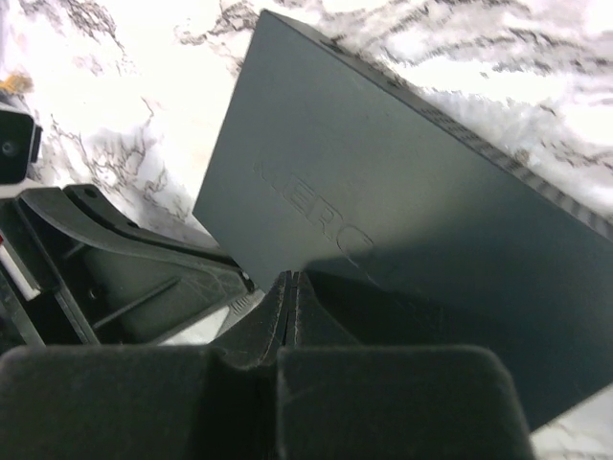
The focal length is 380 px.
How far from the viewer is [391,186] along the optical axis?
120 mm

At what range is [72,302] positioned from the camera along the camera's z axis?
0.595ft

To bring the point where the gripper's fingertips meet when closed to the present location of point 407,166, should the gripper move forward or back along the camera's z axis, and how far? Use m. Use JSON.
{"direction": "back", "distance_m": 0.034}

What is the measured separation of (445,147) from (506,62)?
3.7 cm

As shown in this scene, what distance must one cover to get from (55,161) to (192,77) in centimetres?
21.9

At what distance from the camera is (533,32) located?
0.361 ft

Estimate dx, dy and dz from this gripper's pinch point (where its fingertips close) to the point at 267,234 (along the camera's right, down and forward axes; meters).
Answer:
(-0.011, -0.019, 0.010)

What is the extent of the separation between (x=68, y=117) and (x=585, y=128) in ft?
1.139

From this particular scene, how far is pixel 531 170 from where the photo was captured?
0.118m

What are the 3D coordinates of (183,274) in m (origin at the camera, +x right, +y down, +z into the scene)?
(-0.062, 0.021, 0.186)

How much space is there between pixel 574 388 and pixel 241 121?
0.143m

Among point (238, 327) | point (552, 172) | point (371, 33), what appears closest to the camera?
point (238, 327)

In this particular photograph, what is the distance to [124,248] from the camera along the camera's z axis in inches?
7.21

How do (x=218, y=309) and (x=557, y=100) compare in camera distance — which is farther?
(x=218, y=309)

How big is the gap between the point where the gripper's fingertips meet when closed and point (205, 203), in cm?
6.2

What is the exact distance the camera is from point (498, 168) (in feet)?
0.331

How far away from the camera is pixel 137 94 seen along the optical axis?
0.783 ft

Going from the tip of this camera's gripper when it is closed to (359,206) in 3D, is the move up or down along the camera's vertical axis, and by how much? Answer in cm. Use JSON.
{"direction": "up", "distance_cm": 2.8}

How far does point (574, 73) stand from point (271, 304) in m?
0.109

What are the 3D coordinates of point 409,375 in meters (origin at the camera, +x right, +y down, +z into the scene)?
(0.009, 0.012, 0.032)

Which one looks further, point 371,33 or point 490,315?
point 371,33

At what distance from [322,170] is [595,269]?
85 mm

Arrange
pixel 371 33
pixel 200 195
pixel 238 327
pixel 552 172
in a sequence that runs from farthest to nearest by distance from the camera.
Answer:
pixel 200 195, pixel 371 33, pixel 552 172, pixel 238 327

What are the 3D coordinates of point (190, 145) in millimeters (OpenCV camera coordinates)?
(-69, -50, 217)

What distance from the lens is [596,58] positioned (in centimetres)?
10.3

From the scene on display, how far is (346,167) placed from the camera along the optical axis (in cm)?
12.9

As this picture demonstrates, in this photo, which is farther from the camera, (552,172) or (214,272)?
(214,272)
